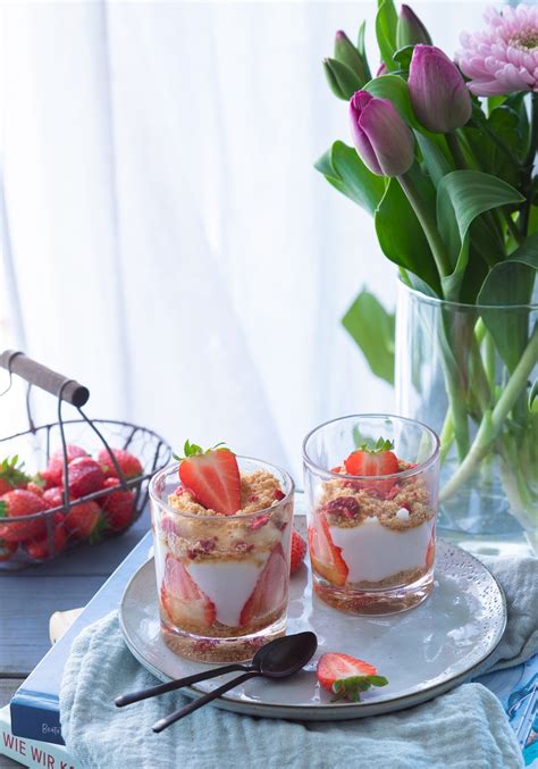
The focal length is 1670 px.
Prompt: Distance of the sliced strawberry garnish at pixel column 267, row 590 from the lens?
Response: 90.5 centimeters.

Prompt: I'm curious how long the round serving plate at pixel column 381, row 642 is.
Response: 20.3 centimeters.

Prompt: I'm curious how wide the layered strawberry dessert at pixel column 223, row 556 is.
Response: 7.1 centimeters.

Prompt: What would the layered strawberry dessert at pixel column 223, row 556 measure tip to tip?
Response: 11.4 centimeters.

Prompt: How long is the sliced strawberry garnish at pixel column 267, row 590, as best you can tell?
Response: 4.7 centimeters.

